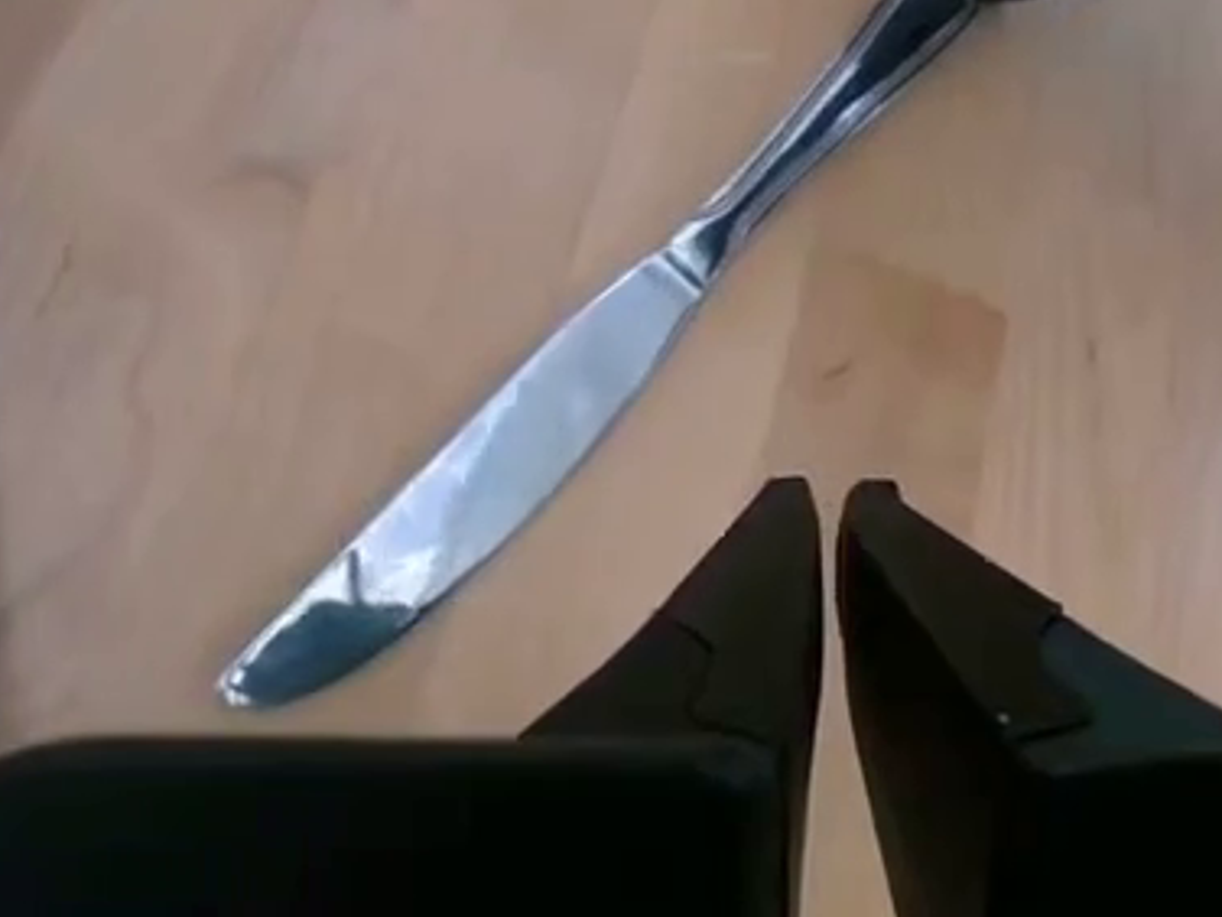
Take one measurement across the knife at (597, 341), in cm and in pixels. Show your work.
Real size ≈ 1.8 cm
Opposite edges: (573, 317), (642, 385)
Size in pixels = √((642 − 573)² + (385 − 317)²) = 97 px
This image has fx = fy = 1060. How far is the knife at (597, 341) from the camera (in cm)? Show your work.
Depth = focal length × real size ÷ size in pixels = 1060 × 1.8 ÷ 97 = 19.7 cm
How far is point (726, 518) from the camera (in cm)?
19.8
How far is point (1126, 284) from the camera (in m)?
0.25
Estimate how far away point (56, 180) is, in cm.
17.2
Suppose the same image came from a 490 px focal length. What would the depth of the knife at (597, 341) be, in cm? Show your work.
Depth = focal length × real size ÷ size in pixels = 490 × 1.8 ÷ 97 = 9.1 cm
